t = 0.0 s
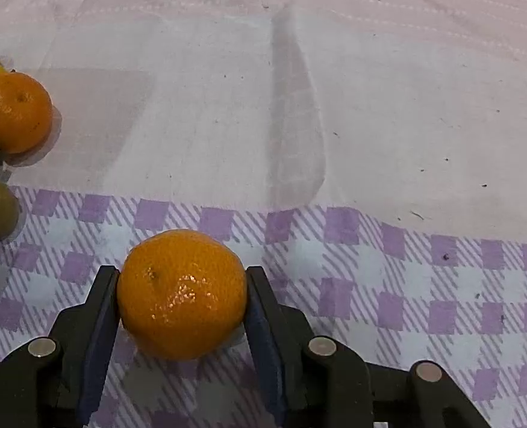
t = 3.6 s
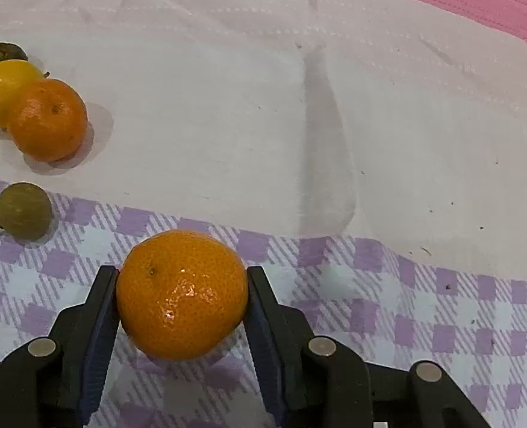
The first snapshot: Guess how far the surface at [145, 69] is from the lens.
Around 16.7 cm
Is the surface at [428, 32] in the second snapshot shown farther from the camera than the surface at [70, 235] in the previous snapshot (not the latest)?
Yes
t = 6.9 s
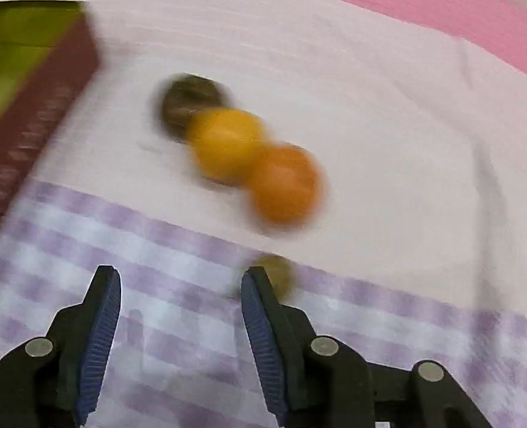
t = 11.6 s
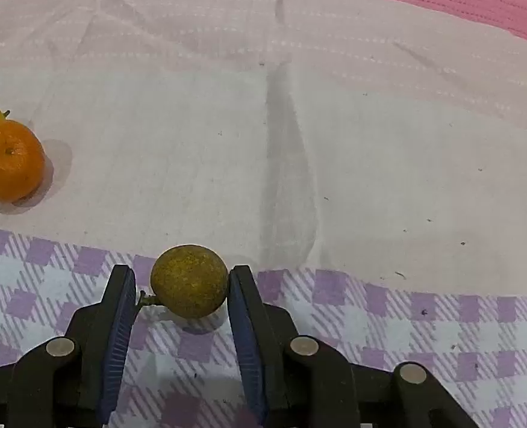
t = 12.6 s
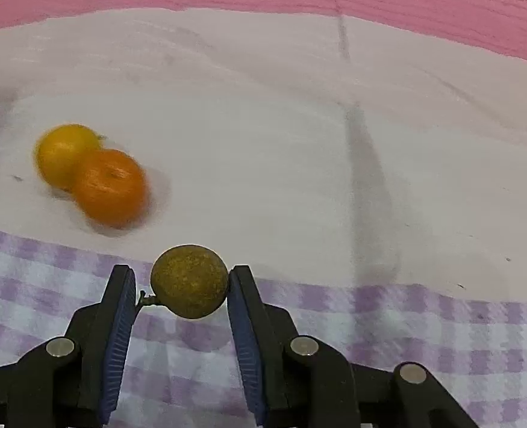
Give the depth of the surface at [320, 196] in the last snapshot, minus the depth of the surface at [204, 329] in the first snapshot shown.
10.0 cm
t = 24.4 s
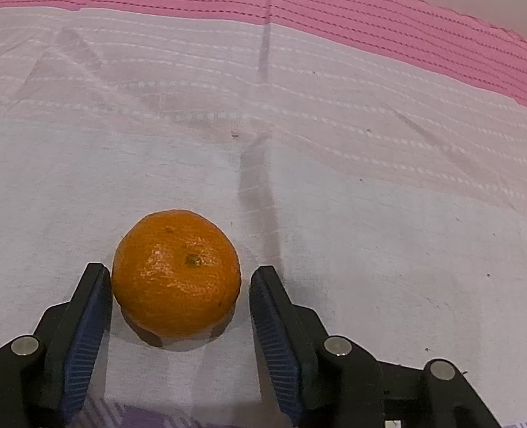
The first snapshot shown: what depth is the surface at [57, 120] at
Around 15.6 cm
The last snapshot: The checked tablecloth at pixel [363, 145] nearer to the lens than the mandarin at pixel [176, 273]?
No
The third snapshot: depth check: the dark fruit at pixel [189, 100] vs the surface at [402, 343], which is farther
The dark fruit at pixel [189, 100]
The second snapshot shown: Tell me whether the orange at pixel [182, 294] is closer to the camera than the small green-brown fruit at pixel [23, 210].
Yes
